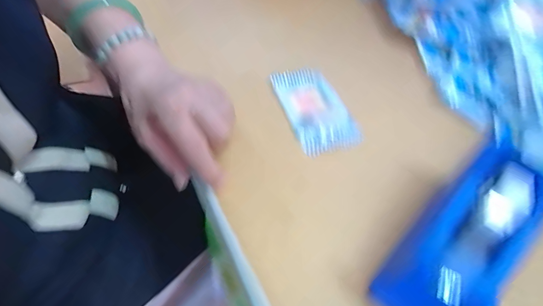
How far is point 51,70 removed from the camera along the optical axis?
25.2 cm

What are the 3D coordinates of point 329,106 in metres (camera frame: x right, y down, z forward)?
(0.063, -0.051, 0.357)

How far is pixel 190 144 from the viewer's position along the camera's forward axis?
267 millimetres

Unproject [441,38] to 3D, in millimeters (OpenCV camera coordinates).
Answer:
(217, -147, 419)

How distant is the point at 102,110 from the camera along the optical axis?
578mm

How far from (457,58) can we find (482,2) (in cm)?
7.2

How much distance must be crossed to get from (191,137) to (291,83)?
146 millimetres

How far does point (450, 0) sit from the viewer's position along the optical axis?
1.374 ft

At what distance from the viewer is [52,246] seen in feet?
0.953

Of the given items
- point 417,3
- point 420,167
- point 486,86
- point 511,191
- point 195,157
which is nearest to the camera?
point 511,191

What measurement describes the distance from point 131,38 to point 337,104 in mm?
224

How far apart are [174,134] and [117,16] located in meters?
0.156

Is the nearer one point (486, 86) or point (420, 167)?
point (420, 167)

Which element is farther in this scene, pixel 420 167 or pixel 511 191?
pixel 420 167

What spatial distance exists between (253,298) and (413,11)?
0.403m

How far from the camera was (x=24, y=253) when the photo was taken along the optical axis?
0.910 ft

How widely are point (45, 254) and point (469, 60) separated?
50.2 cm

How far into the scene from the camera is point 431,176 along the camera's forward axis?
12.63 inches

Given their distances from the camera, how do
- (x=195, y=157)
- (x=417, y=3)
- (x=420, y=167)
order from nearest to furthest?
(x=195, y=157) → (x=420, y=167) → (x=417, y=3)

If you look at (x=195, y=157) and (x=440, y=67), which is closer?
(x=195, y=157)

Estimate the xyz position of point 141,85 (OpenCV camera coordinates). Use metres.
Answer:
(-0.120, -0.062, 0.289)

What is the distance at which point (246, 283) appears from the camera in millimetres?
237

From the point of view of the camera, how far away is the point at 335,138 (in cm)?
32.3
